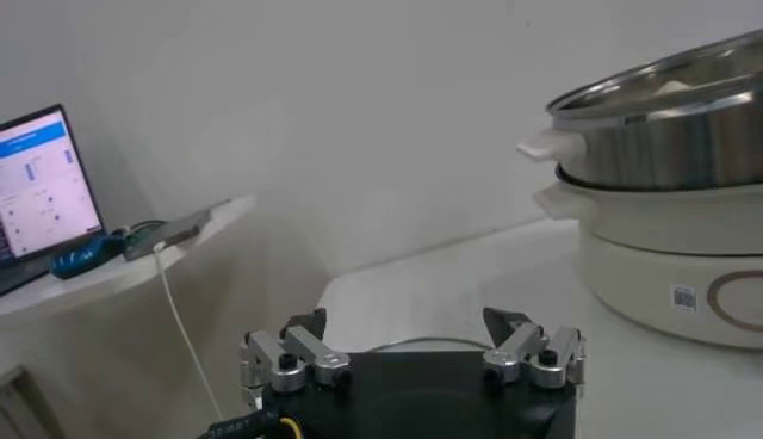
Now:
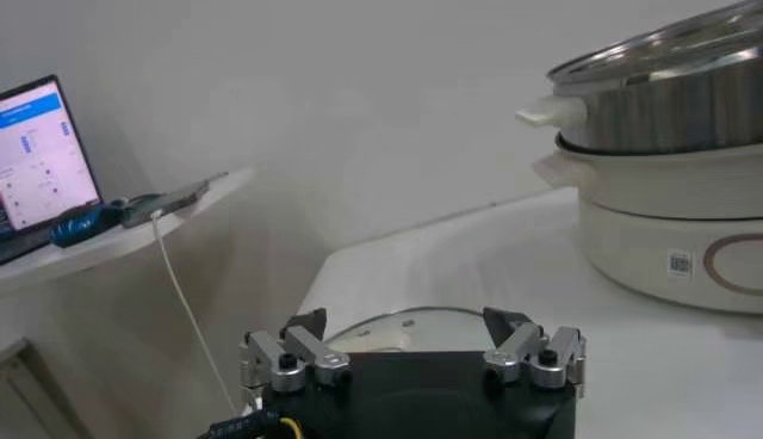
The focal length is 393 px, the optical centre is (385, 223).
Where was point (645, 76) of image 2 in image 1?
[643, 116]
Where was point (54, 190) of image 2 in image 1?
[55, 217]
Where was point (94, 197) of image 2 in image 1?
[96, 224]
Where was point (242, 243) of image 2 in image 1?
[243, 269]
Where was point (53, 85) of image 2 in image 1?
[58, 114]
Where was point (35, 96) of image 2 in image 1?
[40, 124]
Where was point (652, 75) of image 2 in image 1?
[650, 115]
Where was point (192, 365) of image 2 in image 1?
[190, 392]
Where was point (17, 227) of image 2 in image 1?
[17, 254]
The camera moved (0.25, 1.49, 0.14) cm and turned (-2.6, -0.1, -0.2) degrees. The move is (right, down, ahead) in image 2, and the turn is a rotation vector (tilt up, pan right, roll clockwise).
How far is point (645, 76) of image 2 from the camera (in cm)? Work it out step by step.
Match in image 1: (643, 116)
Lens distortion: small
With the camera's turn undone = (643, 116) rotated by (2.6, 0.1, 0.2) degrees = (648, 97)
Parallax in y = 97 − 76 = 21 px
Pixels from centre = 97 − 223 = -126 px
Depth = (focal length × move down − pixels from centre × move ahead) / parallax = (393 × 1.49 − (-126) × 0.14) / 21 = (585.57 − (-17.64)) / 21 = 603.21 / 21 = 28.7 cm
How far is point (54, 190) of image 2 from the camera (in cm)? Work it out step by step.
Match in image 1: (55, 217)
Lens distortion: small
With the camera's turn undone = (55, 217) rotated by (2.6, 0.1, 0.2) degrees = (56, 198)
Parallax in y = 198 − 190 = 8 px, too small to triangulate
Estimated depth ≈ 69.2 cm
